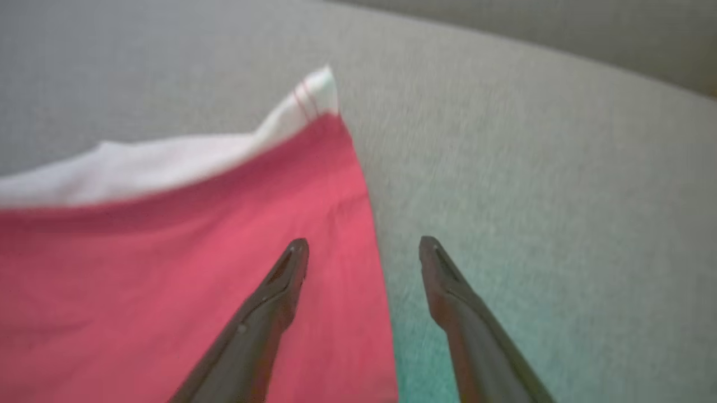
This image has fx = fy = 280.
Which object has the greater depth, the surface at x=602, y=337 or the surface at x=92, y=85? surface at x=92, y=85
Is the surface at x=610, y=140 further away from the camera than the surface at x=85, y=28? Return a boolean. False
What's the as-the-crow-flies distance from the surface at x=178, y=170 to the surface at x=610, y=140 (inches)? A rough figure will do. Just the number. 10
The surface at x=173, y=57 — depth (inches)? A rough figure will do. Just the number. 9
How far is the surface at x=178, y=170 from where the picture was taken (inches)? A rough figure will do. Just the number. 7
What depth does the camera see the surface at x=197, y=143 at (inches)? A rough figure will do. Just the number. 7
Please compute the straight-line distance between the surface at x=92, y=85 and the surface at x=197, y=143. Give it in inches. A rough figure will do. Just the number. 5
